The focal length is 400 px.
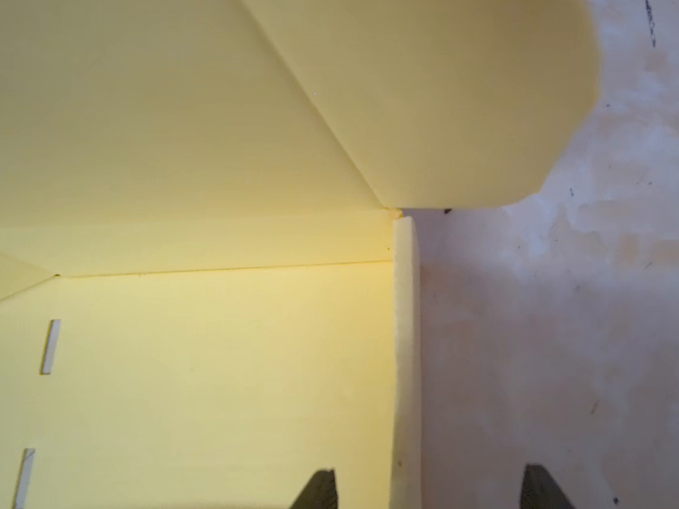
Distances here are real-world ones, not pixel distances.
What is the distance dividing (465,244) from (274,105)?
0.311 feet

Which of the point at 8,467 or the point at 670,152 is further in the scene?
the point at 8,467

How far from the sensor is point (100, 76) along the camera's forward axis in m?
0.078

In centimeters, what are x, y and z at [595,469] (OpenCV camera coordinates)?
(8.3, 6.6, 11.6)

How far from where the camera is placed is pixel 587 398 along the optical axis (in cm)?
12.2

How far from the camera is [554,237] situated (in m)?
0.140

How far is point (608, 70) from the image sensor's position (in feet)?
0.497

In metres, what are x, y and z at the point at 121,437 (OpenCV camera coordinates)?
(-0.078, 0.064, 0.167)

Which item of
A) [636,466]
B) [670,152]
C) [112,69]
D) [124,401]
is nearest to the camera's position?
[112,69]

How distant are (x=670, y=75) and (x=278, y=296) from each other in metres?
0.180

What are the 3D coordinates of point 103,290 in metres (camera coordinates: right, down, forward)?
(-0.092, 0.014, 0.187)

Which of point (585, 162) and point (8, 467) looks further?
point (8, 467)

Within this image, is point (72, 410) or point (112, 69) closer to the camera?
point (112, 69)

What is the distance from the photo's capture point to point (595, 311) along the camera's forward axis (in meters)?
0.128

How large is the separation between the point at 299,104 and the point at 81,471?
0.159 meters

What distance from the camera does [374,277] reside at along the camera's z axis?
6.11 inches

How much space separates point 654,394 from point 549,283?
49 millimetres

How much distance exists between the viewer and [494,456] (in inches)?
4.96

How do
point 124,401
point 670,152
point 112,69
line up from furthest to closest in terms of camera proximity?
1. point 124,401
2. point 670,152
3. point 112,69

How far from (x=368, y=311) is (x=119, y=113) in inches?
3.71

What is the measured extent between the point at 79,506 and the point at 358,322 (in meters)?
0.116

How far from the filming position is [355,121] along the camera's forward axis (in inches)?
3.12

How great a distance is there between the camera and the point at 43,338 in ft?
0.618
